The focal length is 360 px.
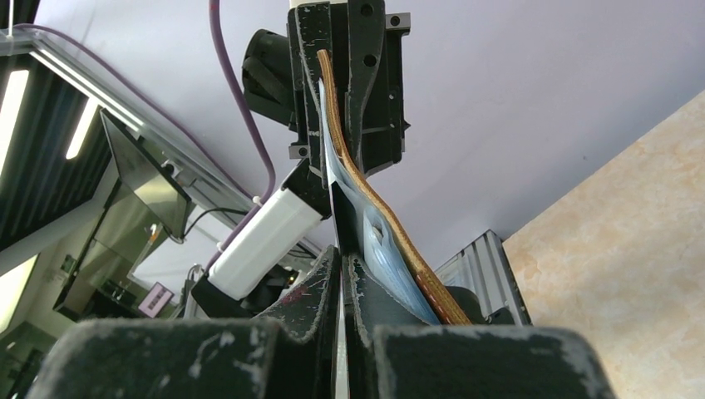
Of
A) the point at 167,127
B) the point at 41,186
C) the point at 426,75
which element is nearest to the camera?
the point at 426,75

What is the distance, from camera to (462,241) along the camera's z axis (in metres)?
0.754

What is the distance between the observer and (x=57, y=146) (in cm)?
313.6

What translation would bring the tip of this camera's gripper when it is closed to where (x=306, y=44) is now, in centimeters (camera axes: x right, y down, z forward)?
(-2.3, -11.2, 6.0)

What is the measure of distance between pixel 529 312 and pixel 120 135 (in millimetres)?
716

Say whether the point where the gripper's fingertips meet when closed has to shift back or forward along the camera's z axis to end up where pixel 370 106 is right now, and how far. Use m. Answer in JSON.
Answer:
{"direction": "forward", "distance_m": 0.078}

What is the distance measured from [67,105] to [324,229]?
322.4cm

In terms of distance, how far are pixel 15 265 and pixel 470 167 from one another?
4.541 meters

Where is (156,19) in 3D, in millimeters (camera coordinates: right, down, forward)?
(-349, -324, 632)

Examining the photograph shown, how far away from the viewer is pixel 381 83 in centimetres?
22.7

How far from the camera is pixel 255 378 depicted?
0.099 feet

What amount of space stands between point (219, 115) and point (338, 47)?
54.9cm

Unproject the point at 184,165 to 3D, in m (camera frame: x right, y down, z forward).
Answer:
(-0.350, -0.075, 0.743)

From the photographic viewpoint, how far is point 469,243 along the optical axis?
0.753m

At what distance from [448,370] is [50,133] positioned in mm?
3890

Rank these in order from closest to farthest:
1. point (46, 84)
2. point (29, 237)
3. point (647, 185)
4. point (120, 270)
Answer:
point (647, 185) < point (46, 84) < point (29, 237) < point (120, 270)

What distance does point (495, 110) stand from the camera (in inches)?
24.40

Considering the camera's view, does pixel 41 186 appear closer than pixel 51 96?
No

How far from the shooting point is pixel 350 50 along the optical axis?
0.205 m

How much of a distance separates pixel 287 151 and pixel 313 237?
0.199 m

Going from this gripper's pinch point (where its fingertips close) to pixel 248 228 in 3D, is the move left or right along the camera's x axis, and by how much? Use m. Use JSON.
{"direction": "left", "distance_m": 0.114}

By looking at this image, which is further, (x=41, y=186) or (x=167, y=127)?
(x=41, y=186)

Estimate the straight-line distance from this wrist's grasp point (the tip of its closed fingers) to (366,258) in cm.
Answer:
1.7

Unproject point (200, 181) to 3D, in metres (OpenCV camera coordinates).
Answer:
(-0.320, -0.043, 0.756)

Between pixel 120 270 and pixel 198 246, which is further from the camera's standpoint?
pixel 120 270

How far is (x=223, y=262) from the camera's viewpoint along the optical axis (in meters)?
0.421

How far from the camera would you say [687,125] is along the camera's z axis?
1.613 ft
